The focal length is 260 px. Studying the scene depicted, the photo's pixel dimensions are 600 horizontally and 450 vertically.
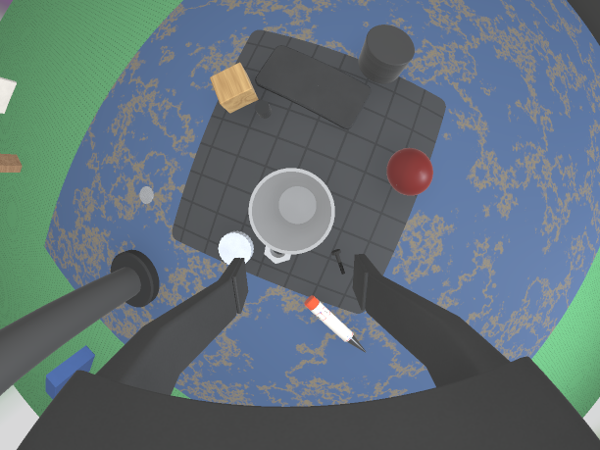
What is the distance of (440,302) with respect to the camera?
13.02 inches

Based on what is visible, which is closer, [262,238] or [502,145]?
[262,238]

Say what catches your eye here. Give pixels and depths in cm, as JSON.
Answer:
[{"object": "block", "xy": [233, 88], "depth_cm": 26.5}, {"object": "marker", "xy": [331, 322], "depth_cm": 32.3}, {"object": "bolt", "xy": [336, 254], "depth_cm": 31.6}, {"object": "cup", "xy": [291, 211], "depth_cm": 31.9}, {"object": "cylinder", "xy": [385, 53], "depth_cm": 23.5}, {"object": "nut", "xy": [275, 256], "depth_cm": 31.9}]

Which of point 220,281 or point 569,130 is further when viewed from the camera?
point 569,130

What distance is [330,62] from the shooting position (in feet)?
0.96

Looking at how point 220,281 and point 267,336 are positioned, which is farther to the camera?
point 267,336

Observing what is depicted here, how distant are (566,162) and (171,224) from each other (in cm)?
68.8

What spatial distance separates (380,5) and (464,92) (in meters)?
0.18

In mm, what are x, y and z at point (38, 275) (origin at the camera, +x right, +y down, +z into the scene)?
(-1758, 352, 1078)

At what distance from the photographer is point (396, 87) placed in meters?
0.29

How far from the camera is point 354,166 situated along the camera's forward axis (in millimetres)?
312

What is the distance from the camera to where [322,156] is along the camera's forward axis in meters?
0.31

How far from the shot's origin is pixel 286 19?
11.26 inches

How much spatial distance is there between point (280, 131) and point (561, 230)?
0.53m

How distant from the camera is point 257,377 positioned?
0.36 m

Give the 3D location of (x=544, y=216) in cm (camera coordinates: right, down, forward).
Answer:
(42.1, -1.3, 30.3)

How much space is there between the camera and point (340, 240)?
32.5 centimetres

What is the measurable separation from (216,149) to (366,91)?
0.681 ft
